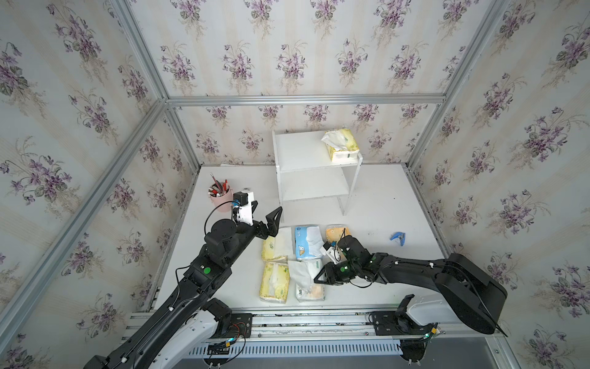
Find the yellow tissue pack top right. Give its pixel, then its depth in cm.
(341, 145), 76.9 cm
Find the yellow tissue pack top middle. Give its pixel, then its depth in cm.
(275, 282), 79.0 cm
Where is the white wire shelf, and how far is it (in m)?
(306, 171), 0.762 m
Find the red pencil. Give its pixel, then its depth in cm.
(219, 185), 99.6 cm
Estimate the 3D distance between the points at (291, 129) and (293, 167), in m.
0.413
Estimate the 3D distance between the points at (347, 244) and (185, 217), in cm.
74.8
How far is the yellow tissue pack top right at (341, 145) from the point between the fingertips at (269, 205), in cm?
32.0
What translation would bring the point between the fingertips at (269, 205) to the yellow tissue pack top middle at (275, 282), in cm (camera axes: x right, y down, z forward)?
0.9, 27.8, 9.6
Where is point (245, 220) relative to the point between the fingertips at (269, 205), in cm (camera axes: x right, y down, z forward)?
-5.6, 3.2, -8.4
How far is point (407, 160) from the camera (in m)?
1.254
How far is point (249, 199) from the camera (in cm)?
58.8
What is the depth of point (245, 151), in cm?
119.1
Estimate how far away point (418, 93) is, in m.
0.971
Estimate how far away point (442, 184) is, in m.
1.039
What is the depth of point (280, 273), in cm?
80.5
